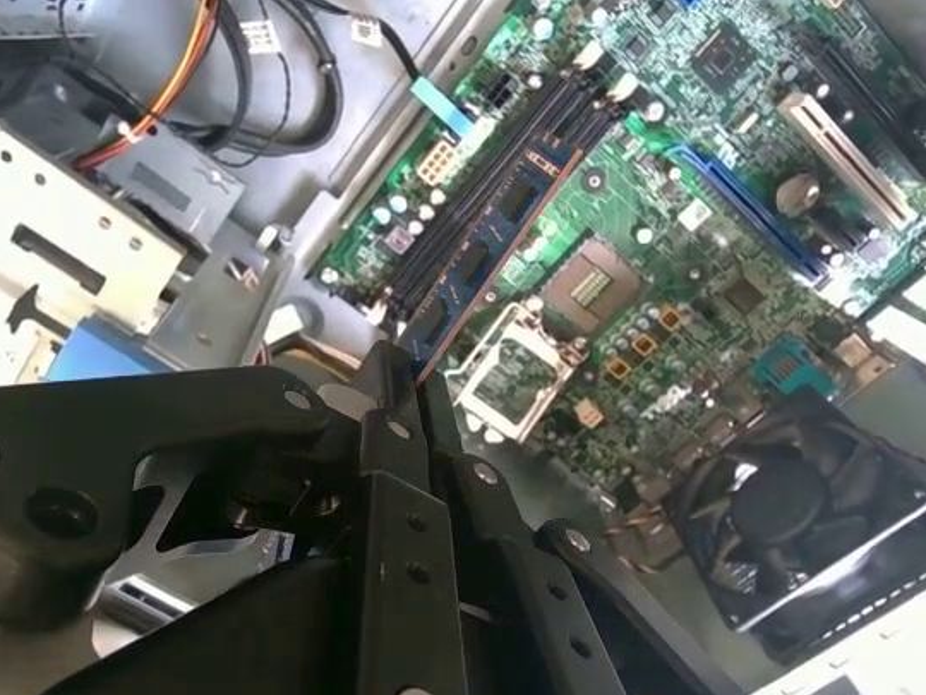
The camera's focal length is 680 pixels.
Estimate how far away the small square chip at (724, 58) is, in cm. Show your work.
Physical span: about 2.3 cm
Opposite edges: (707, 41), (742, 76)
Apparent span = sqrt((742 - 707)^2 + (76 - 41)^2) = 49 px
Distance = focal length * physical span / apparent span = 680 * 2.3 / 49 = 31.9 cm
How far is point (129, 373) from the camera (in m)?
0.21
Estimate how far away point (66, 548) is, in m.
0.07
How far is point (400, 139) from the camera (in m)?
0.33
